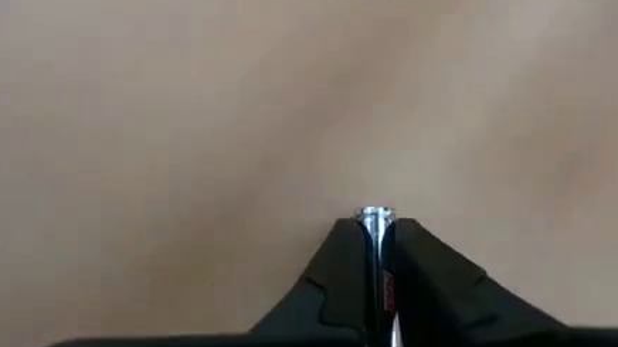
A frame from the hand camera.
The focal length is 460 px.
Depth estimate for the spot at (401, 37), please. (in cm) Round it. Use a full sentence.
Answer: In camera coordinates, the spot at (401, 37) has a depth of 13 cm.
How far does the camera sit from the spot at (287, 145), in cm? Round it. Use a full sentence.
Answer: The spot at (287, 145) is at a depth of 12 cm.
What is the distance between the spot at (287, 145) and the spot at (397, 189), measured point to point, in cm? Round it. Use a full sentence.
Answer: The distance separating the spot at (287, 145) and the spot at (397, 189) is roughly 3 cm.
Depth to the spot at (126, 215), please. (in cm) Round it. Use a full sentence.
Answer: Along the camera's viewing axis, the spot at (126, 215) is 11 cm out.
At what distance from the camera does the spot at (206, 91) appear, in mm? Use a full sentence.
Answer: The distance between the lens and the spot at (206, 91) is 119 mm.
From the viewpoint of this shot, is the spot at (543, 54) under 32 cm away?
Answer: yes
